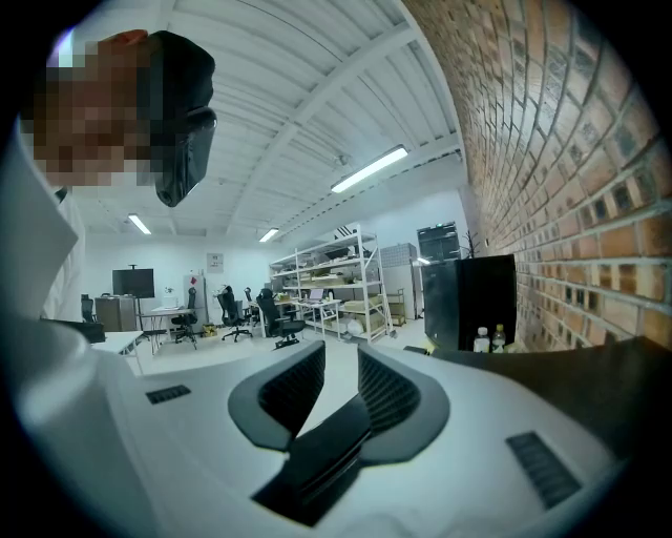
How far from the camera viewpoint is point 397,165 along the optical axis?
7.368 feet

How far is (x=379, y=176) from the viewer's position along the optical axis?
2.56 metres

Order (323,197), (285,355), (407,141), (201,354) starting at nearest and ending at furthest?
(285,355)
(407,141)
(201,354)
(323,197)

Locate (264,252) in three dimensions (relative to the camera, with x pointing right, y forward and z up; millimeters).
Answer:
(-2300, 4673, 385)

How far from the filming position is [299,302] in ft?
11.23

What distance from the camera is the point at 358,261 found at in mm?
2596

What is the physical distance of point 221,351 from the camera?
7.441 ft

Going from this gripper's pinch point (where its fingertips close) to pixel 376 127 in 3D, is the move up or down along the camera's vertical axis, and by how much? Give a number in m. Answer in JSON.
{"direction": "up", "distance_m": 1.756}

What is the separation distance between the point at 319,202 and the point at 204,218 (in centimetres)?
297.2

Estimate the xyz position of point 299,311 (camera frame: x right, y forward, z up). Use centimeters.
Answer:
(-91.1, 366.2, -112.0)

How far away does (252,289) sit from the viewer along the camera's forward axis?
430.9 cm

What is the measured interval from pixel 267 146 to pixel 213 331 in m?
4.08

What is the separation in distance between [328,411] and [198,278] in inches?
169.44

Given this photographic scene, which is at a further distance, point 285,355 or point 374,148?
point 374,148

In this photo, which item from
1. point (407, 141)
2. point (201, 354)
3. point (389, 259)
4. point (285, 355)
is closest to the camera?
point (285, 355)

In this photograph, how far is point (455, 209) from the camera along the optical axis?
2.96 m

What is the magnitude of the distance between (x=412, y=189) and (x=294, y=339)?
3348mm

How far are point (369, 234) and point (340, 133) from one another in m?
1.67

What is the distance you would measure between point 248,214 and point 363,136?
3.28 m

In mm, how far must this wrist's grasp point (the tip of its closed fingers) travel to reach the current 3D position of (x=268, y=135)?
2304

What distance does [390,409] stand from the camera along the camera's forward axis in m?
0.06

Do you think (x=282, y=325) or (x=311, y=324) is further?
(x=311, y=324)

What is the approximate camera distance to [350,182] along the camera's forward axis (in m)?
2.08

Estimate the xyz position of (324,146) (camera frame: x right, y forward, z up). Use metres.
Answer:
(-0.174, 1.874, 1.627)

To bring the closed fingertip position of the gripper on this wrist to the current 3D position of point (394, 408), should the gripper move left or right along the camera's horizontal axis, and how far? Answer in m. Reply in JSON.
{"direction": "right", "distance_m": 0.035}

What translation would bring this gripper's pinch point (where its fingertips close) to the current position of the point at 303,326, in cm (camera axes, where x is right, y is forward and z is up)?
(-54.8, 237.3, -95.8)

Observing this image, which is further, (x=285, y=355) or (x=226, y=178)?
(x=226, y=178)
